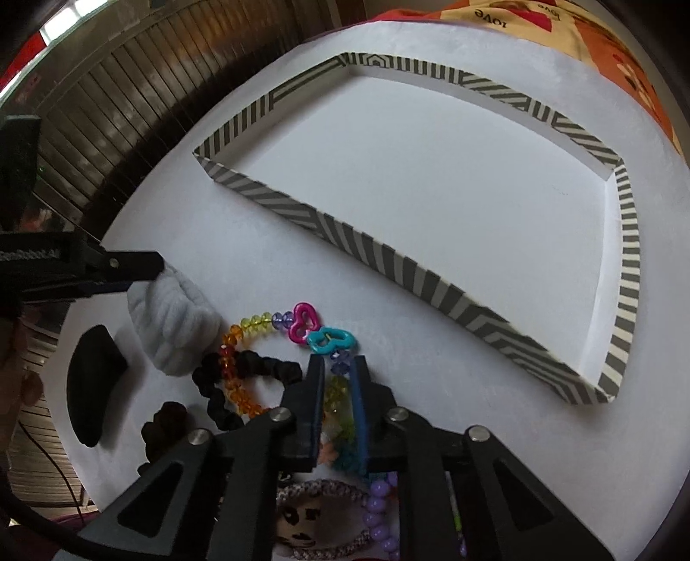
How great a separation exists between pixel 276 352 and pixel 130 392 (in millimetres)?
140

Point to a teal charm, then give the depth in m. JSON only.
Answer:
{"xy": [332, 341], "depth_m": 0.132}

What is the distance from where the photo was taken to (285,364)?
0.134 meters

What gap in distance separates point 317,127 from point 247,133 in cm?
6.3

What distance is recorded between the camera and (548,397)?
0.101 metres

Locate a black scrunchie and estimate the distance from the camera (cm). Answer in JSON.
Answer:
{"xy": [268, 365], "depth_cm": 13.7}

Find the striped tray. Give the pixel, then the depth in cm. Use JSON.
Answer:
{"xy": [388, 255], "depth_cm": 11.9}

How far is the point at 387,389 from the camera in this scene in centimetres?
9.6

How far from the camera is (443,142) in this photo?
17.4 centimetres

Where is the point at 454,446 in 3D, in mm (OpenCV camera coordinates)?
(37, 46, 65)

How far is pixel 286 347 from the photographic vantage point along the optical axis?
0.471 feet

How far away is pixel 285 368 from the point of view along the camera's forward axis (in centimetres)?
13.2

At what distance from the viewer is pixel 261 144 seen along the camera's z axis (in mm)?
209

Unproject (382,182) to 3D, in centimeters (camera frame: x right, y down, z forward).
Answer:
(3.4, -7.8, 17.0)

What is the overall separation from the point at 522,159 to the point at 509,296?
13.0 cm

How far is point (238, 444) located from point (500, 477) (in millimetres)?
78

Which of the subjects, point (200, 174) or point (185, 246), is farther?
point (200, 174)

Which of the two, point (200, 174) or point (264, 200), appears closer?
point (264, 200)

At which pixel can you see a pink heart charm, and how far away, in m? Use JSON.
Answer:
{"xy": [304, 322], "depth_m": 0.143}

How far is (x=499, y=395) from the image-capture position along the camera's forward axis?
0.362 feet

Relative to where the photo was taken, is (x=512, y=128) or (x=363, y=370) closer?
(x=363, y=370)
